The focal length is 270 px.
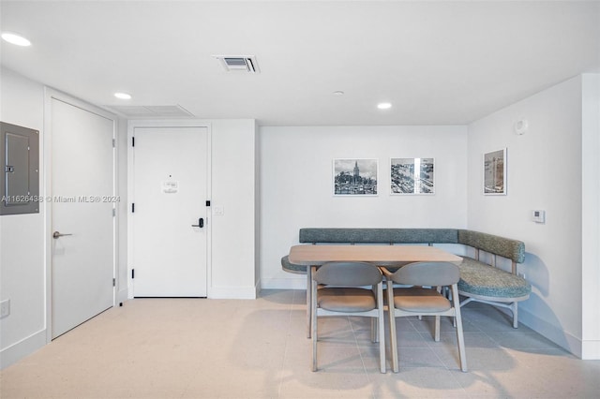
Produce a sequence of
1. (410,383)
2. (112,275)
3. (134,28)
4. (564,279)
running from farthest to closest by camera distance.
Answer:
(112,275) > (564,279) > (410,383) > (134,28)

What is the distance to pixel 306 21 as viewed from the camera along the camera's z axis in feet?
5.36

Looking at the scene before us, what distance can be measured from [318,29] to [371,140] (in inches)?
105

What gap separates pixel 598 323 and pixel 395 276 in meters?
1.87

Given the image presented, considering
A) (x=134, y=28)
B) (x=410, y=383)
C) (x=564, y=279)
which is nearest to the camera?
(x=134, y=28)

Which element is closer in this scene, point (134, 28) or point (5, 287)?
point (134, 28)

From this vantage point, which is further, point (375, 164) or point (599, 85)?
point (375, 164)

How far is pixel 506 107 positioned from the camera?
3.27 metres

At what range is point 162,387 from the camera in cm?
204

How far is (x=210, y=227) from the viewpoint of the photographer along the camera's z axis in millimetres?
3812

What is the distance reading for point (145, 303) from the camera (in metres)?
3.63

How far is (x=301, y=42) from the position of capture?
185 centimetres

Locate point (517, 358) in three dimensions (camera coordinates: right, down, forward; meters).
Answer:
(1.92, 1.40, 2.40)

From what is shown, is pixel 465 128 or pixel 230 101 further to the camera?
pixel 465 128

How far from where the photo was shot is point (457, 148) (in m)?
4.14

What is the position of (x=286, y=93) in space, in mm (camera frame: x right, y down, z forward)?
(-139, -1089, 2785)

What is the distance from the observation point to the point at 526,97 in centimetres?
295

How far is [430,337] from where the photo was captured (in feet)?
9.09

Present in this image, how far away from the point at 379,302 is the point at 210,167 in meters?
2.78

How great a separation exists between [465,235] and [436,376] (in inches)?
90.9

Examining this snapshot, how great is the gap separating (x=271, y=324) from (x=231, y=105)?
2.55 meters

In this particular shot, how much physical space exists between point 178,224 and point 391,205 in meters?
3.14

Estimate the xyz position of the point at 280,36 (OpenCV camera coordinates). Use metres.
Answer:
(-0.13, -1.07, 1.79)
